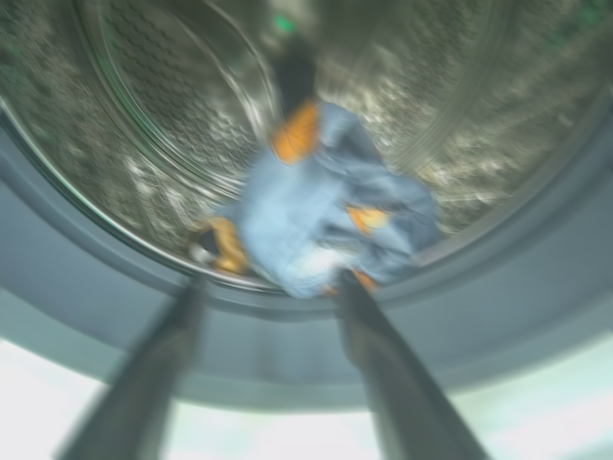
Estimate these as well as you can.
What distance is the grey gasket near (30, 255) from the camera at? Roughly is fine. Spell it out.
One hundred fourteen millimetres.
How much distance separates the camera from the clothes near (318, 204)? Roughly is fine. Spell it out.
One hundred sixty-seven millimetres.
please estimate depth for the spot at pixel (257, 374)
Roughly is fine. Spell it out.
One hundred forty-five millimetres.
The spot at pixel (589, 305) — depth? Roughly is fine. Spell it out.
One hundred twenty-five millimetres.
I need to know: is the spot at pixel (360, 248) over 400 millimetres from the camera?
Nope.
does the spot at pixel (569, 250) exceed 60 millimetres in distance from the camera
Yep.
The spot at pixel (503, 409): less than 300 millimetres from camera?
Yep.
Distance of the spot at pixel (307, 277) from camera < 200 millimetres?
Yep.
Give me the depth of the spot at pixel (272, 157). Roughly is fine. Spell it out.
One hundred seventy-four millimetres.
